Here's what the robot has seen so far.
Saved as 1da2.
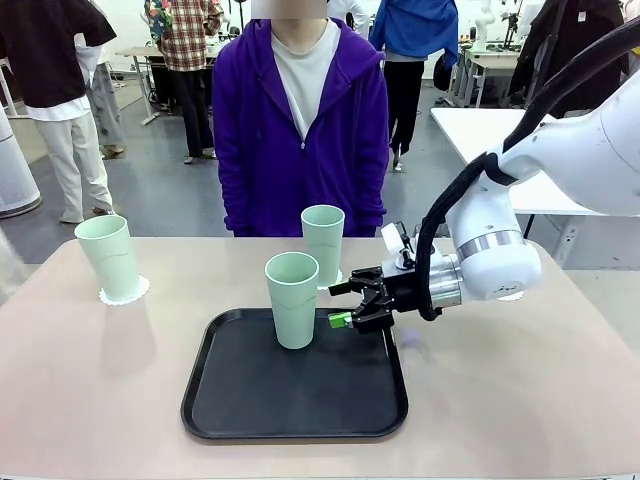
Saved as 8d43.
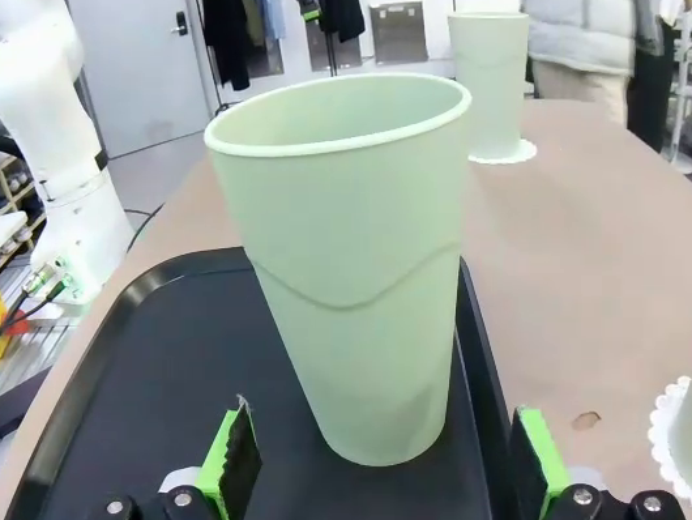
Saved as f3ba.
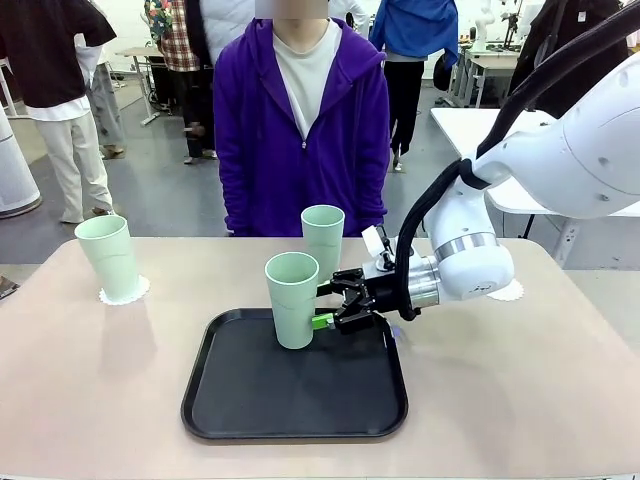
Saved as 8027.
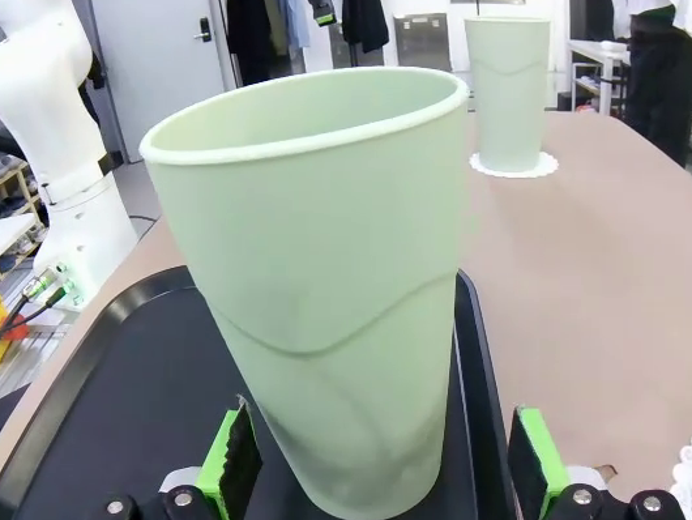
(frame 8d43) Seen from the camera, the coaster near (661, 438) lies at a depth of 18.8 cm.
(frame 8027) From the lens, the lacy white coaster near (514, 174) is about 46.1 cm away.
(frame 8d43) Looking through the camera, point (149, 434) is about 24.2 cm away.
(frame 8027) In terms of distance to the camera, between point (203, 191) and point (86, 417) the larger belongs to point (86, 417).
